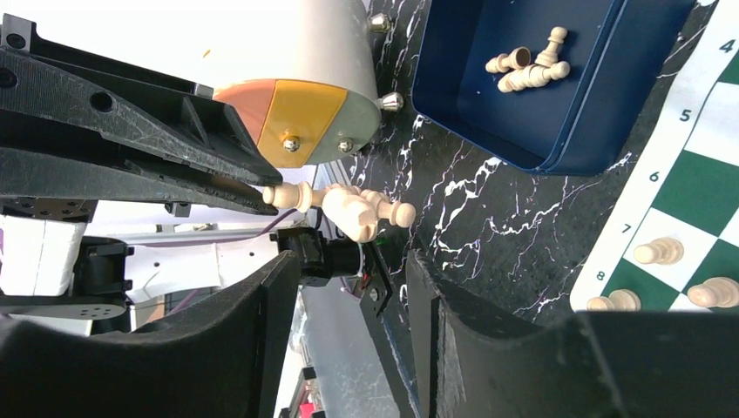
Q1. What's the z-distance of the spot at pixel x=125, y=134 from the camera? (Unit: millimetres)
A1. 159 millimetres from the camera.

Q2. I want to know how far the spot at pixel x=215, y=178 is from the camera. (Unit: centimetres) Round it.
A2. Maybe 17 centimetres.

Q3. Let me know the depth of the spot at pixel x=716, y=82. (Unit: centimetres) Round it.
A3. That's 20 centimetres.

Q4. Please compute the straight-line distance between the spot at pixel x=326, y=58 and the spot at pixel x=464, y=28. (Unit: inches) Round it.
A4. 6 inches

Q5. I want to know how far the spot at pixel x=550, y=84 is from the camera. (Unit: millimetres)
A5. Around 292 millimetres.

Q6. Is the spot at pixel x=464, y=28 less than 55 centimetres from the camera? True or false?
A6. True.

